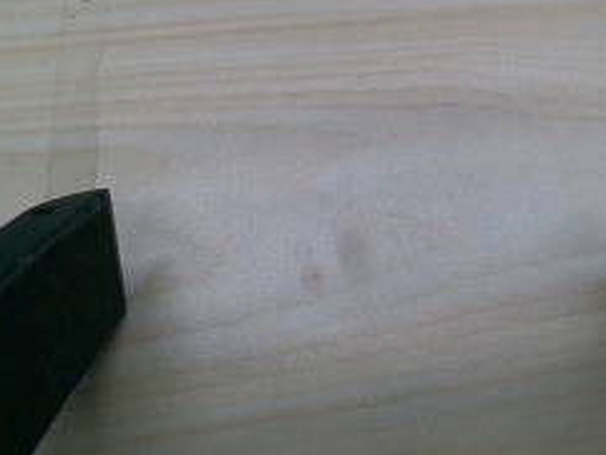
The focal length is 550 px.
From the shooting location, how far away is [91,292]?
0.084m

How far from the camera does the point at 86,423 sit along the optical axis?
9.8cm

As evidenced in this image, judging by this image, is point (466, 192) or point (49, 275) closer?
point (49, 275)

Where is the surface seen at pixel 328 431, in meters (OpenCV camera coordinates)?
(0.005, 0.038, 0.103)

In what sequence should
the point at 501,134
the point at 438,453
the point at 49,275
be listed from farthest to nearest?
the point at 501,134 > the point at 438,453 > the point at 49,275

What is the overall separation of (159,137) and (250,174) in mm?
24

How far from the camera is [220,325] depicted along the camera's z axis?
0.112 m

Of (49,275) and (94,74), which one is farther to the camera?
(94,74)

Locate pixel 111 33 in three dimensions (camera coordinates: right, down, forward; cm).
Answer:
(-4.8, -4.9, 14.1)

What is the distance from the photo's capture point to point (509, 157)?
12.3cm

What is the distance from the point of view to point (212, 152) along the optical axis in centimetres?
12.7

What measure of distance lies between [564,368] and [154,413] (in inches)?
3.15

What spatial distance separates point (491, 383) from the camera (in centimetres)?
10.4

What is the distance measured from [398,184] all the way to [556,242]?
3.7 centimetres

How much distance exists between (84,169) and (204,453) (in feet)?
0.220

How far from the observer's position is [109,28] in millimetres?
141

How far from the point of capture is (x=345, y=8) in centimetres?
13.8

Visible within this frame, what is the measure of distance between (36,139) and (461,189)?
0.098m

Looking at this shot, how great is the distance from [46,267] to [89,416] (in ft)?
0.132

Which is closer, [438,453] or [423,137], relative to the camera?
[438,453]

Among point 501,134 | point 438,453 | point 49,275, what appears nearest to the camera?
point 49,275

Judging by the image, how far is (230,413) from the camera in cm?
10.5

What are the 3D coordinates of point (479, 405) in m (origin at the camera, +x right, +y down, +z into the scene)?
(0.034, 0.034, 0.103)
